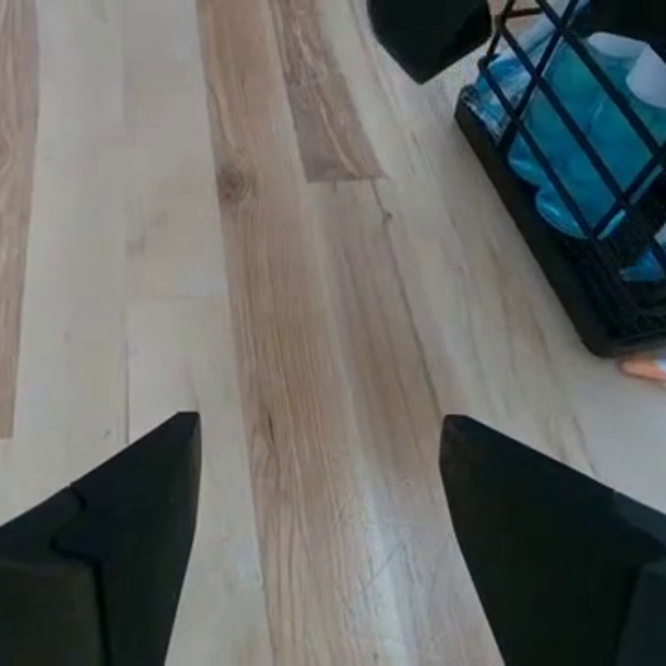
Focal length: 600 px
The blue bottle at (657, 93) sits 18 centimeters from the gripper's fingertips.
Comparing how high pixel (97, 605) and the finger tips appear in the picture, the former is lower.
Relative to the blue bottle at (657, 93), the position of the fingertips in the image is lower.
